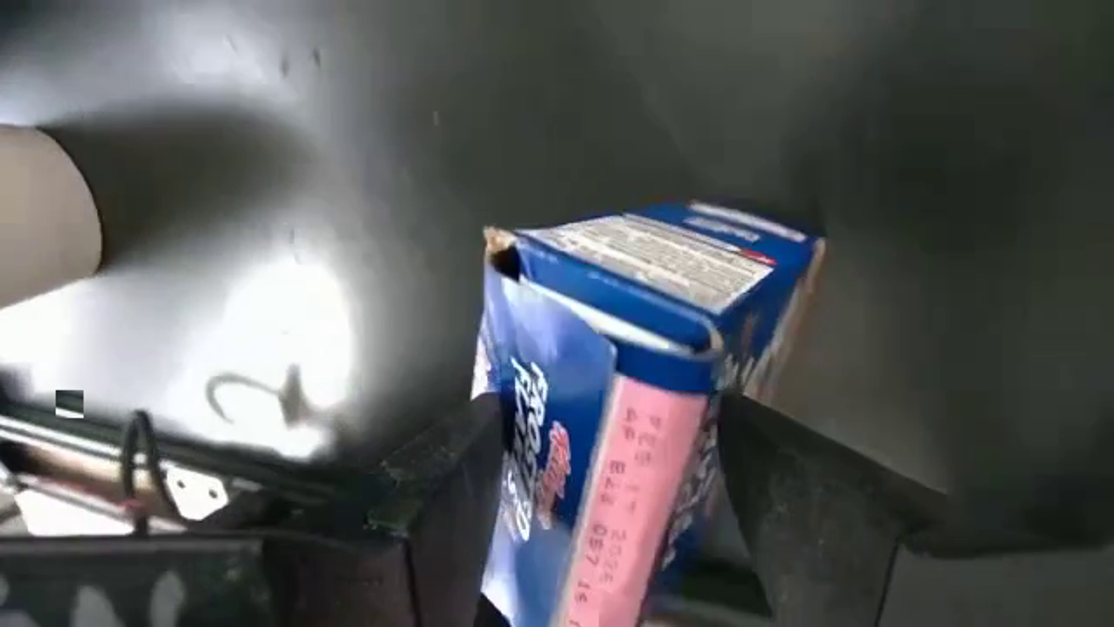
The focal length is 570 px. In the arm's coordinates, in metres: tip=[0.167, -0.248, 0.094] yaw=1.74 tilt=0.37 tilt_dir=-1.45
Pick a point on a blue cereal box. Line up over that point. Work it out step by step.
Blue cereal box: at (627, 373)
Going straight down, the gripper lands at: (614, 417)
Offset right in the image: about 0.007 m
Offset up in the image: about 0.019 m
Image right, in the arm's axes = (cos(yaw), sin(yaw)) = (cos(1.74), sin(1.74)) = (-0.168, 0.986)
Image up, in the arm's axes = (-sin(yaw), cos(yaw)) = (-0.986, -0.168)
Move = offset right * image right + offset up * image up = 0.007 * (-0.168, 0.986) + 0.019 * (-0.986, -0.168) = (-0.020, 0.004) m
New position = tip + move = (0.167, -0.248) + (-0.020, 0.004) = (0.147, -0.244) m
Distance to move = sqrt((-0.020)^2 + 0.004^2) = 0.02040 m
Lined up already (within 0.02 m)? 0.02040 >= 0.02, so no
